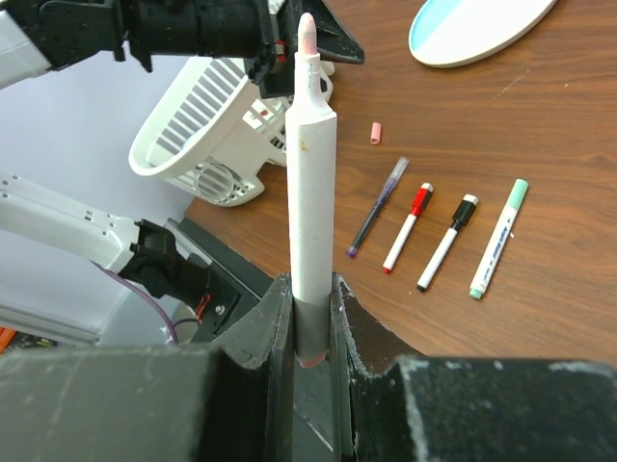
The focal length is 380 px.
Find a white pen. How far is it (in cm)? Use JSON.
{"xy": [309, 117], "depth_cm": 8.7}
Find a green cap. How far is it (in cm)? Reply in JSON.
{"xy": [519, 188], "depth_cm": 35.9}
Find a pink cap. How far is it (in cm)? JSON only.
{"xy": [376, 132], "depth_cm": 53.4}
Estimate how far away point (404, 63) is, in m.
0.575
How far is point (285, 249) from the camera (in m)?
0.552
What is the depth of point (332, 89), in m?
0.648
